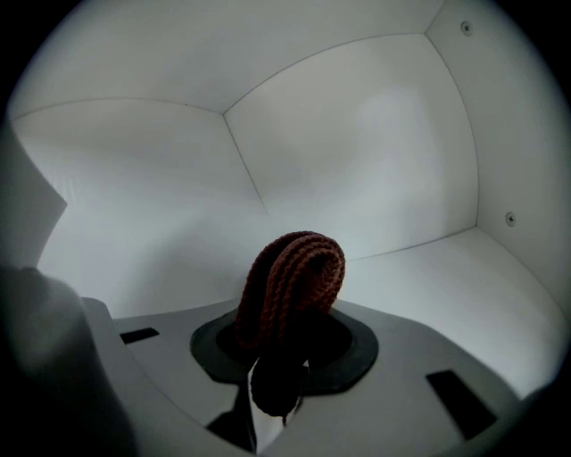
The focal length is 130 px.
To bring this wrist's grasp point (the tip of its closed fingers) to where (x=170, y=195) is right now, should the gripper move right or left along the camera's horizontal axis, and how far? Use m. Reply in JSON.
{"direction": "left", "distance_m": 0.106}

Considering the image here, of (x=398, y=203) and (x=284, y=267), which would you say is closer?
(x=284, y=267)

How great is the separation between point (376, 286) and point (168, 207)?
22.5 cm

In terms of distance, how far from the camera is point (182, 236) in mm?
109

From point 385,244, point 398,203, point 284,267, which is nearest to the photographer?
point 284,267

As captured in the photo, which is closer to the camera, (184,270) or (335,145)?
(184,270)

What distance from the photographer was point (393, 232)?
0.144 m

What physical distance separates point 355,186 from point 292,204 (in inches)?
3.13

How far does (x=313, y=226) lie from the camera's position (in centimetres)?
17.3

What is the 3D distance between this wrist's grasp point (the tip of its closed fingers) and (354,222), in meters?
0.118

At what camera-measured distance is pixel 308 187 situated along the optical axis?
156 millimetres

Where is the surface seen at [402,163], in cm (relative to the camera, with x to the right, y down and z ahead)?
(12.5, -6.9, 11.1)

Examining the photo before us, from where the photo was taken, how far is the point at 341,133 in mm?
120

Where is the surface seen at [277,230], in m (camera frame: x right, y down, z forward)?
(-0.013, 0.005, 0.190)

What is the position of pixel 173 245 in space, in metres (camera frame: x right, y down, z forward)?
(-0.103, 0.017, 0.101)

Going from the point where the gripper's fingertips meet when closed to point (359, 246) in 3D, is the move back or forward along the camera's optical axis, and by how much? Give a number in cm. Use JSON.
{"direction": "forward", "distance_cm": 5.9}

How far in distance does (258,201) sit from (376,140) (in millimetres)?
158

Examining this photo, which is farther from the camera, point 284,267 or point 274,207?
point 274,207

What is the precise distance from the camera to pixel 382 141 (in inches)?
4.33

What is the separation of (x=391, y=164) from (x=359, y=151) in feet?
0.124

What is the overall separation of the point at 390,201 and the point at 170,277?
0.779 ft

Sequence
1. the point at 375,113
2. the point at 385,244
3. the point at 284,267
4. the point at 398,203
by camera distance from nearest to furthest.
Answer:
1. the point at 284,267
2. the point at 375,113
3. the point at 398,203
4. the point at 385,244

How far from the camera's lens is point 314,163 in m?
0.143

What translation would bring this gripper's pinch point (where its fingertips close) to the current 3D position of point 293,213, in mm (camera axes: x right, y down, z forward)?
(15, -71, 69)

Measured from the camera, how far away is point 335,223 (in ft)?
0.536

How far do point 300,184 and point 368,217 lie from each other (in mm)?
92

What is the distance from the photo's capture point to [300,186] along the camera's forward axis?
0.159 m
